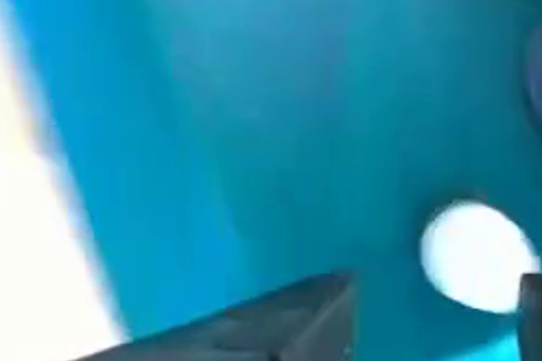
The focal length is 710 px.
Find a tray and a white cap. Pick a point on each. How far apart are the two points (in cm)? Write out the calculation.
Tray: pixel (431, 309), depth ≈ 15.4 cm
White cap: pixel (475, 252), depth ≈ 13.7 cm
Offset in the image plane ≈ 1.6 cm
Depth offset = 15.4 − 13.7 = 1.7 cm
Total distance = √(offset in the image plane² + depth offset²) = √(1.6² + 1.7²) = 2.3 cm
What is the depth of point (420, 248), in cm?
15.2
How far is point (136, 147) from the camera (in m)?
0.145
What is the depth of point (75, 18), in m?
0.141
